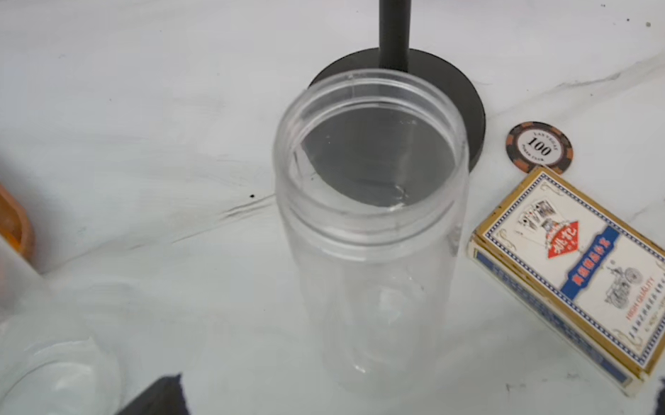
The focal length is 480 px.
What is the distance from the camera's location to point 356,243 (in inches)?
4.50

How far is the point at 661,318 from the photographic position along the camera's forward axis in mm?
185

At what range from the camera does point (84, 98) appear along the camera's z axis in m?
0.318

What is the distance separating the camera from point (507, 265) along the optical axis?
0.680 feet

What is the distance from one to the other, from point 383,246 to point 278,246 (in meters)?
0.137

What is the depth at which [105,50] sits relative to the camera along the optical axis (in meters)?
0.345

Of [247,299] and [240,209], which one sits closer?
[247,299]

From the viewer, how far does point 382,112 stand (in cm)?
13.5

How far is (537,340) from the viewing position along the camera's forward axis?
20.6 cm

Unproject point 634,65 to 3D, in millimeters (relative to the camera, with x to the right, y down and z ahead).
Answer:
(216, -94, 299)

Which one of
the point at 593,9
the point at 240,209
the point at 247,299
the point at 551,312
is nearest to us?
the point at 551,312

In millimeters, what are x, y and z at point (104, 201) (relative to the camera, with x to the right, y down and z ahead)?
(-113, -5, 271)

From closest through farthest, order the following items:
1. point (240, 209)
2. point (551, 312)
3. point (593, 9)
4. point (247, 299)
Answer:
point (551, 312) → point (247, 299) → point (240, 209) → point (593, 9)

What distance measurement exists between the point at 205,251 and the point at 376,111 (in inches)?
5.54

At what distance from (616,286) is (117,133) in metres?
0.276

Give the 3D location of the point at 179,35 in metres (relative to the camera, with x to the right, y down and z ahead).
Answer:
(-0.105, -0.115, 0.350)

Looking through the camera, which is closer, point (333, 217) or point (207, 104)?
point (333, 217)

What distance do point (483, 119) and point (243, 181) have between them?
0.457 feet

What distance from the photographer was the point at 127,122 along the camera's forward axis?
0.303 m

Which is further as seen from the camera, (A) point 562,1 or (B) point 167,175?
(A) point 562,1

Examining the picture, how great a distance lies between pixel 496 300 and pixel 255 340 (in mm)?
108

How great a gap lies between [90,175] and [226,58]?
10.8 cm

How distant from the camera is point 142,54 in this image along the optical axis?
340 millimetres
